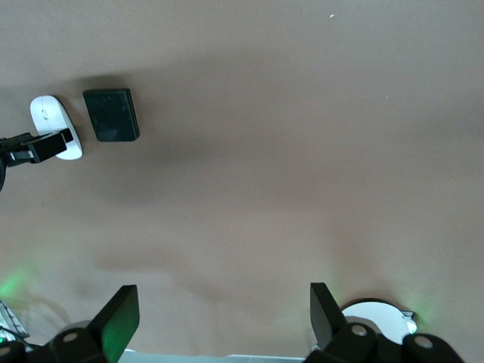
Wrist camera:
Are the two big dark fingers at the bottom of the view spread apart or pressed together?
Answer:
Spread apart
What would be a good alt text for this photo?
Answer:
A white mouse and a black square object on a plain surface, seen from above a robot gripper.
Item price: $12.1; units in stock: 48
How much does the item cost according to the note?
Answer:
The item costs $12.1.
fingertips—the point at <110, 116> distance? (Unit: cm) Answer in JSON.
Answer:
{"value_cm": 39.5}
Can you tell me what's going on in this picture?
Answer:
A robot's wrist camera looks at a plain greyish-beige surface with a white computer mouse and a black square object near the upper left, while dark gripper fingers show along the bottom.
